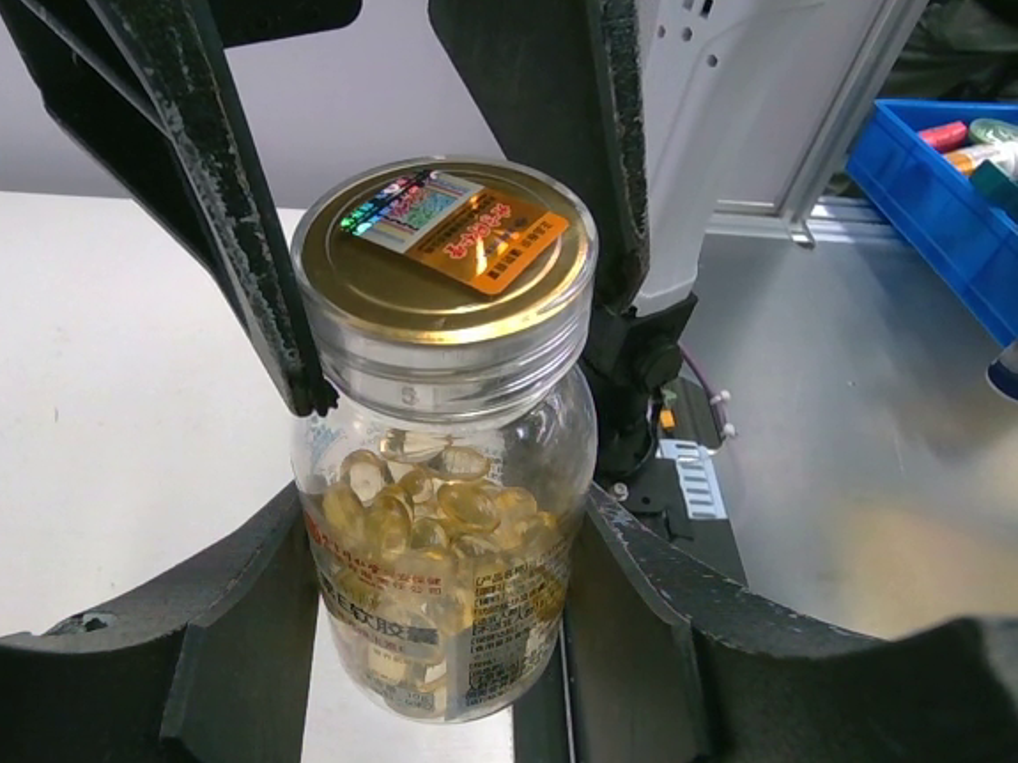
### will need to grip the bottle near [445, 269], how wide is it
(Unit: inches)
1.9 in.

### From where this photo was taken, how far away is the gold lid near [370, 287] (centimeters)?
8.5 cm.

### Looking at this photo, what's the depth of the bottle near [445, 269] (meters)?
0.086 m.

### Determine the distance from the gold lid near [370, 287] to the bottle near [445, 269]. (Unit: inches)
0.4 in.

